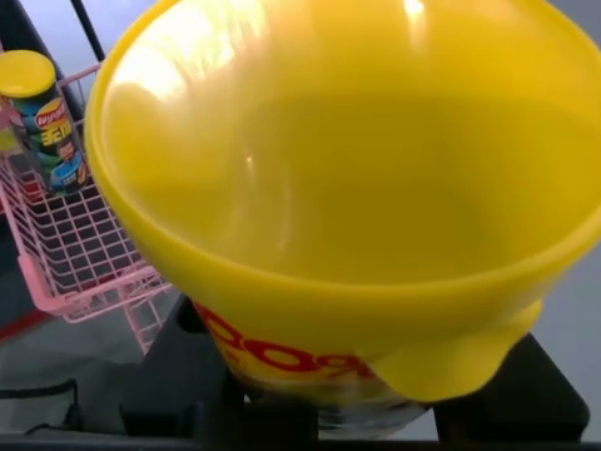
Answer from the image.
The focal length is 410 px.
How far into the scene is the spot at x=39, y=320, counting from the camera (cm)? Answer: Approx. 105 cm.
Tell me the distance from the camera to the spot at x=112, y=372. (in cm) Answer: Approx. 106 cm.
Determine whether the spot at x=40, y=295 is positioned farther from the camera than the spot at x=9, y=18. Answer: Nope.
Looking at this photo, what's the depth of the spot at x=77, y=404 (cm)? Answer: Approx. 100 cm.
